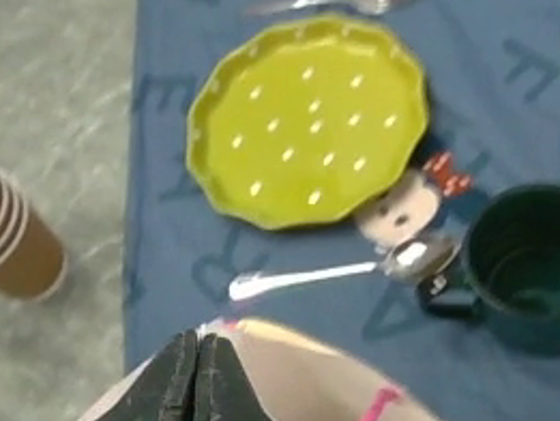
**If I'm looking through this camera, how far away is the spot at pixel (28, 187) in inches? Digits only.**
30

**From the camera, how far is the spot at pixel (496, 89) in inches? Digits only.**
26

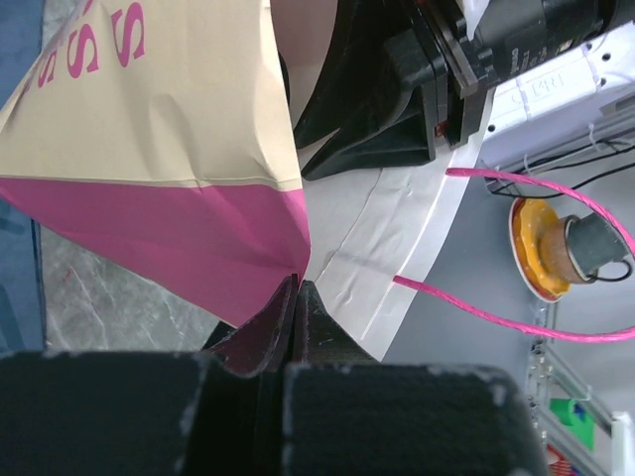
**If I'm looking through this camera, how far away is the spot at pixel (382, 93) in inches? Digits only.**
7

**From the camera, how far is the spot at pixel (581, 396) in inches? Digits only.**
29

